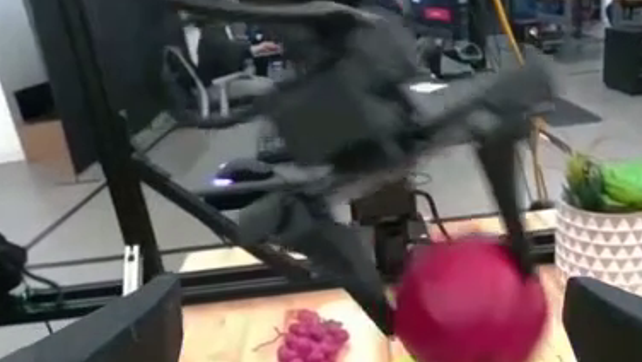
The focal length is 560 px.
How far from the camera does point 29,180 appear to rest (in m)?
4.763

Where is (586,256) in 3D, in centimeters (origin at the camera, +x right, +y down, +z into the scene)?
(32.1, 9.2, 65.9)

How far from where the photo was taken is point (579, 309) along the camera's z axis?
0.333ft

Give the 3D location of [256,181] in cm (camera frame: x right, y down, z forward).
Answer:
(-12.7, 0.2, 110.6)

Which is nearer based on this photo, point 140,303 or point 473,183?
point 140,303

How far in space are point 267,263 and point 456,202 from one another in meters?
2.399

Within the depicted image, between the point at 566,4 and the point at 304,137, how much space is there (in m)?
6.009

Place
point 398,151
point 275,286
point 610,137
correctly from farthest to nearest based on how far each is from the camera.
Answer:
point 610,137 > point 275,286 > point 398,151

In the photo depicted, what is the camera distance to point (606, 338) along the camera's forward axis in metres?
0.092

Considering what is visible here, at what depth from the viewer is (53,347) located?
7.3cm

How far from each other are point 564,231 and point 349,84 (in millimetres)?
535

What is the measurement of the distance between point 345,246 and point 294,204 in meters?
0.037

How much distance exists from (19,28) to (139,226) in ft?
17.114

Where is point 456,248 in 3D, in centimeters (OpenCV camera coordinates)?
(7.0, 3.5, 28.5)

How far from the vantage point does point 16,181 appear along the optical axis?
476.2 cm

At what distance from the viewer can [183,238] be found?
3.033m

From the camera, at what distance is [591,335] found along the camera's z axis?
3.82 inches

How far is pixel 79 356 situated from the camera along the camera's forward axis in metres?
0.070

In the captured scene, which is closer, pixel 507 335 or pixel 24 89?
pixel 507 335

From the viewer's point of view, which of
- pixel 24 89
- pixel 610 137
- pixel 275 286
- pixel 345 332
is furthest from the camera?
pixel 24 89

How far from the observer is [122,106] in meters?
0.744

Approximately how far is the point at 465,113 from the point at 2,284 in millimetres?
798
